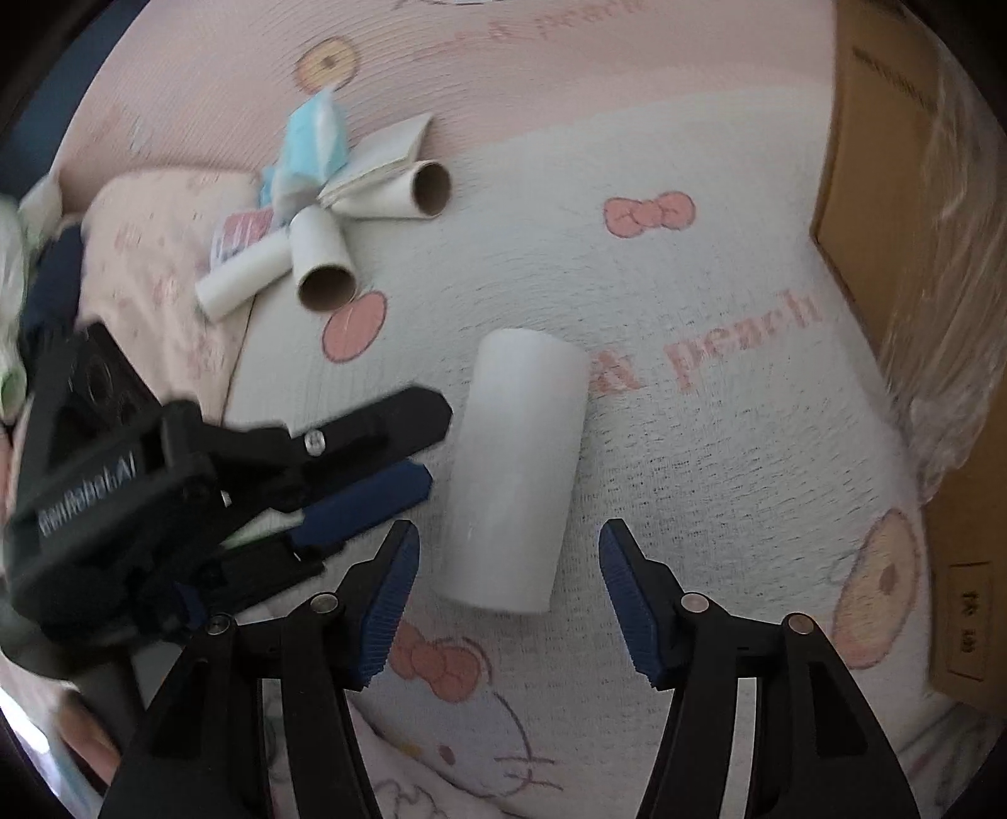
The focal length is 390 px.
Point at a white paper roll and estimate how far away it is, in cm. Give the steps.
Pixel: (517, 467)
Endpoints: (488, 610), (537, 331)
Size in the image = √((537 − 488)² + (610 − 331)²) = 283 px
Physical size ≈ 10.0 cm
Depth = focal length × physical size / size in the image = 390 × 10.0 / 283 = 13.8 cm
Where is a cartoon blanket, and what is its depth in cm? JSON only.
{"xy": [693, 441], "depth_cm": 14.0}
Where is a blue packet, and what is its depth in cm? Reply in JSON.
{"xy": [315, 145], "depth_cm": 19.7}
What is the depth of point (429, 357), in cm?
19.9
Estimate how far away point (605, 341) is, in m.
0.166
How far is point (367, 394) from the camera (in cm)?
20.7
